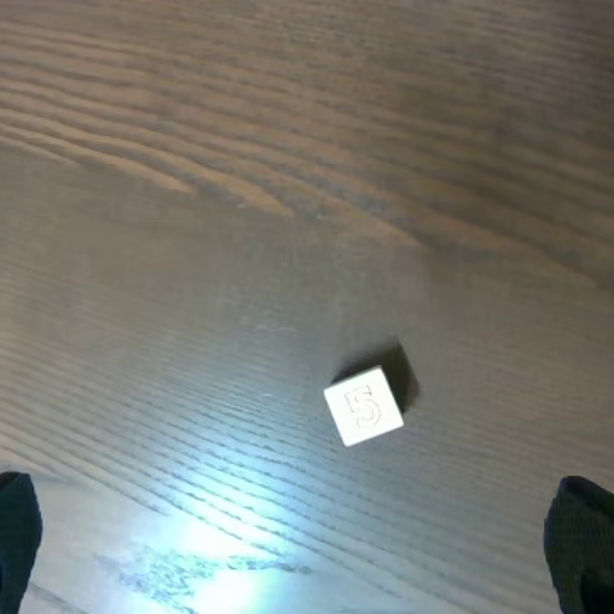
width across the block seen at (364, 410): 0.031 meters
